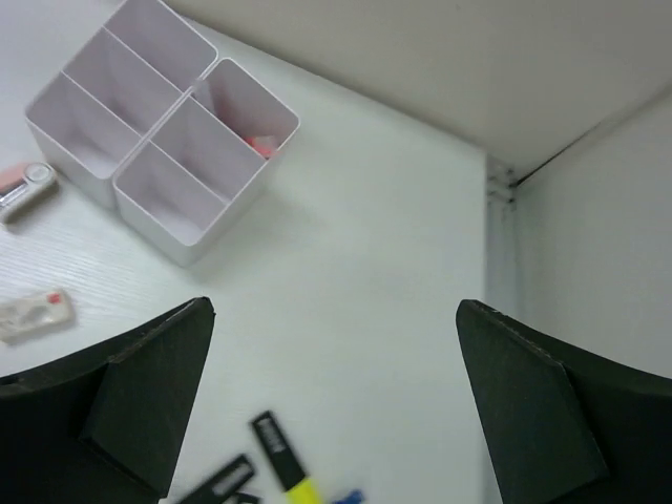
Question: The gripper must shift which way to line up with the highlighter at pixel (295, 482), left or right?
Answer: left

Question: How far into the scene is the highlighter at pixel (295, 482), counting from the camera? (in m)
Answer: 0.385 metres

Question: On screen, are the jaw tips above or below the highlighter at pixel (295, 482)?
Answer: above

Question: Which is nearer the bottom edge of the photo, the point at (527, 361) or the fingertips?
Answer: the point at (527, 361)

